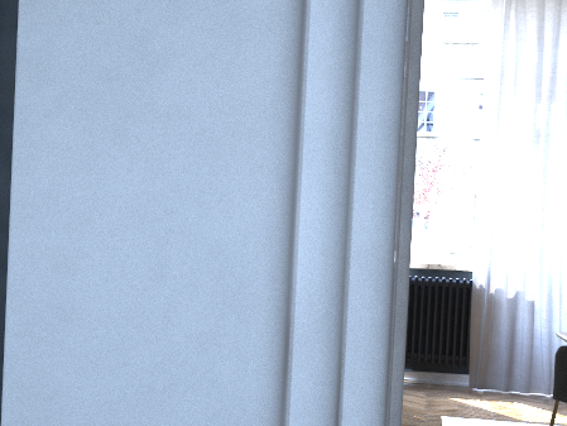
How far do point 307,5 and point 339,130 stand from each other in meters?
0.04

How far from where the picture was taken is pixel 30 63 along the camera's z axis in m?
0.31

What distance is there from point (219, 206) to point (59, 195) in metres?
0.04

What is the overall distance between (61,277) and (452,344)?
7.58 meters

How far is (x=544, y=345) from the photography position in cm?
758

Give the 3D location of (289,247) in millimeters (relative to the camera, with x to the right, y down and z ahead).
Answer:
(2, 9, 303)

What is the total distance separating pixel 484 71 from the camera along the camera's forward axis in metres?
8.12

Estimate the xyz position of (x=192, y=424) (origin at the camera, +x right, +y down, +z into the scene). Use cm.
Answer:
(-2, 6, 30)

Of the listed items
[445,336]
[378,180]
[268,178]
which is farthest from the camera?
[445,336]

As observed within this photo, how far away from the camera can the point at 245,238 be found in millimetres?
299

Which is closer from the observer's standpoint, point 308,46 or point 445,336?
point 308,46

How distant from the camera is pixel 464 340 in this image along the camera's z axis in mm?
7876

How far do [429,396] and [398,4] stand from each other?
23.0 feet

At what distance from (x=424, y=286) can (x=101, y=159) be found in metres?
7.60

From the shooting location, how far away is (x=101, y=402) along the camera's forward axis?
0.30 metres

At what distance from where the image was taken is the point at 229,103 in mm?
300

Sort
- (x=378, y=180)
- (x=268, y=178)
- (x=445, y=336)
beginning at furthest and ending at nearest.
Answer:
(x=445, y=336)
(x=378, y=180)
(x=268, y=178)

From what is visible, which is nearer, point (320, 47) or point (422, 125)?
point (320, 47)

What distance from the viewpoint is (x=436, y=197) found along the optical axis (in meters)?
8.15

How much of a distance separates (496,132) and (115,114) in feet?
24.7

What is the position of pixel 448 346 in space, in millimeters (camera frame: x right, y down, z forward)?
(1124, 917, 7736)

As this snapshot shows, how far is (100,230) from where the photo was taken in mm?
304
